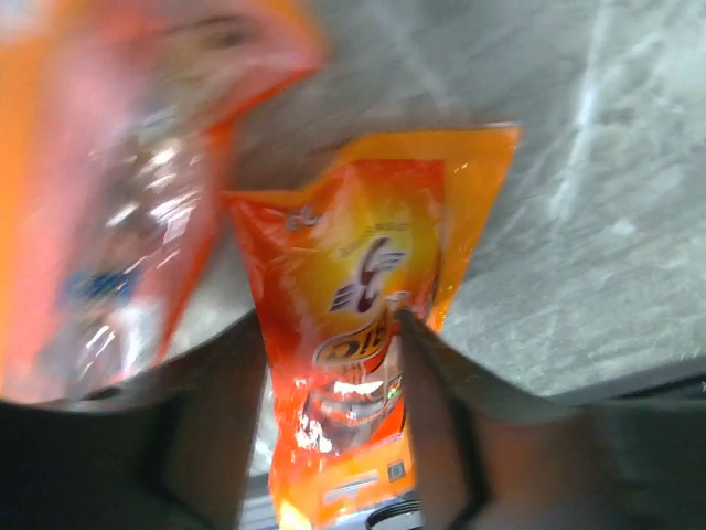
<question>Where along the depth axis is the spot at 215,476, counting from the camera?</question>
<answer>3.5 in</answer>
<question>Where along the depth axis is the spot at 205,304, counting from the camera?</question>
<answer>6.0 in</answer>
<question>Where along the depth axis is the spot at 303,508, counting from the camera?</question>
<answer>7.3 in</answer>
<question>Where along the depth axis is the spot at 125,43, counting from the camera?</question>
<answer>3.5 in</answer>
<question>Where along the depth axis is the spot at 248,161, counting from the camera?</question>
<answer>4.4 in</answer>
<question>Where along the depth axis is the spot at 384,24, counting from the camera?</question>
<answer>3.5 in</answer>
